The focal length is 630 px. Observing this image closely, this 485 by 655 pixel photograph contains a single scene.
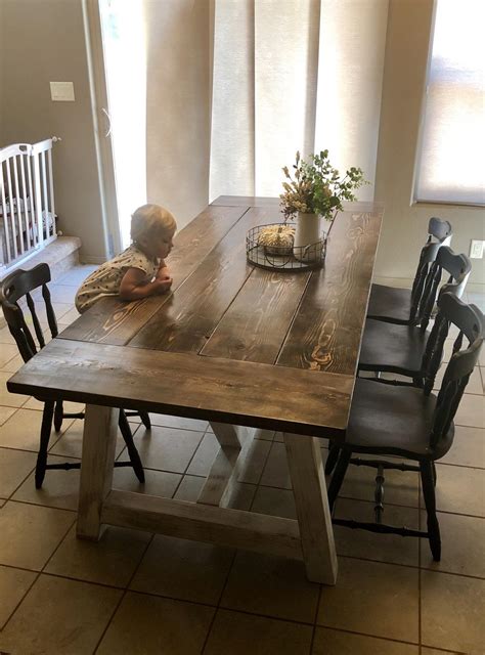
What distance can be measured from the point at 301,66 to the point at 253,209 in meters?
1.12

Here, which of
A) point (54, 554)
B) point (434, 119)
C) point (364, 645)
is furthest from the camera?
point (434, 119)

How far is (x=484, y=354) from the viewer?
3.48m

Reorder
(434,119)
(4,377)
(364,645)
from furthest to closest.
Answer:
(434,119)
(4,377)
(364,645)

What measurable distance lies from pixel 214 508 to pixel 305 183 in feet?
4.03

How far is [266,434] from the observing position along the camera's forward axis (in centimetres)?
272

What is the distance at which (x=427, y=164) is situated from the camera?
392cm

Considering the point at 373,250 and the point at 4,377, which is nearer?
the point at 373,250

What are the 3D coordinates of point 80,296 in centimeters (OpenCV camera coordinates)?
(-57, -11, 220)

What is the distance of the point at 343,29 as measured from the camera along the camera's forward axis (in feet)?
11.9

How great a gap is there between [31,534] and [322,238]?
5.12ft

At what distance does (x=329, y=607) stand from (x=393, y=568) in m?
0.27

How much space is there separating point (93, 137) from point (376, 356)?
2.83m

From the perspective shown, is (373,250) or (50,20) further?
(50,20)

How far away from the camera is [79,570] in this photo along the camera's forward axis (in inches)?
79.7

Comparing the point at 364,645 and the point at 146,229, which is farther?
the point at 146,229

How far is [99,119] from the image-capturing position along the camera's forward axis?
4.34 meters

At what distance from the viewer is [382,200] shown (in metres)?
4.05

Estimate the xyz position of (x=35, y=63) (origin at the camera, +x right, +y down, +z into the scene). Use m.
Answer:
(-1.39, -1.77, 4.20)

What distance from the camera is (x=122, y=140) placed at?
446cm

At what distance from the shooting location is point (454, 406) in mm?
1878

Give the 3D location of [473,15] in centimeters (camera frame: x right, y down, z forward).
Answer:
(130, -176, 354)

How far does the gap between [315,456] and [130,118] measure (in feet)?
11.0
